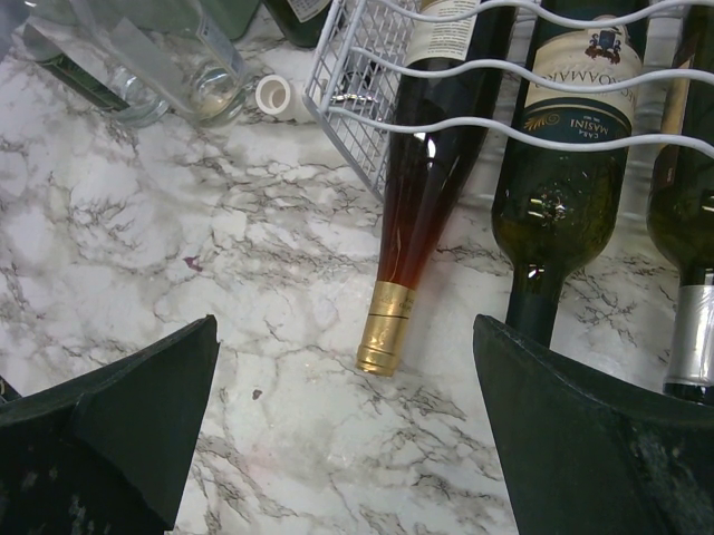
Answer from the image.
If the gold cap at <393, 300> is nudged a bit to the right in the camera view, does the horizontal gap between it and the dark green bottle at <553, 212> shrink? yes
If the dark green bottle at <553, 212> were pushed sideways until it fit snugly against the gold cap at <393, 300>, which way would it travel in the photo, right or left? left
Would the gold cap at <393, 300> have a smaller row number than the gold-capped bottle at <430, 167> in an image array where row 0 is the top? no
